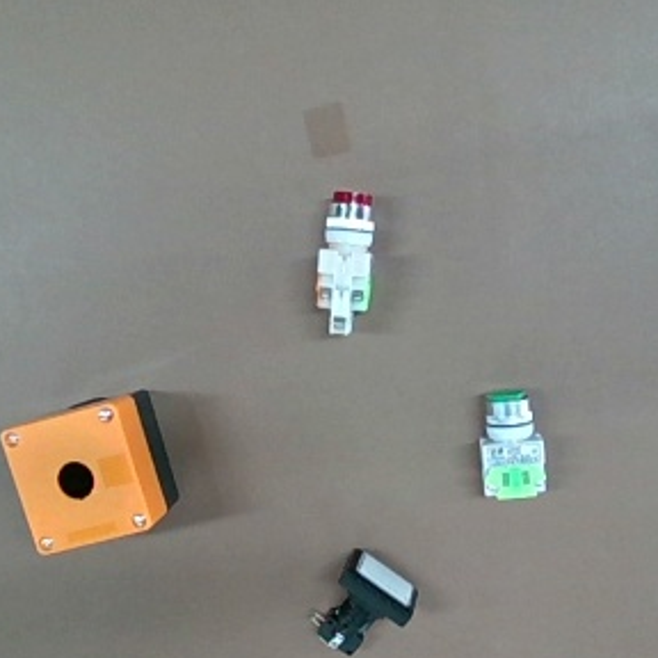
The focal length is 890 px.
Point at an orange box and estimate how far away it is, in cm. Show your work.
Pixel: (87, 464)
Endpoints: (19, 496), (166, 452)
Apparent size = √((166 − 19)² + (496 − 452)²) = 153 px
Physical size ≈ 8.8 cm
Distance = focal length × physical size ÷ apparent size = 890 × 8.8 ÷ 153 = 51.2 cm
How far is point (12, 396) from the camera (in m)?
0.563
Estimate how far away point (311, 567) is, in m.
0.575
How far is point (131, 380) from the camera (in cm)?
55.9
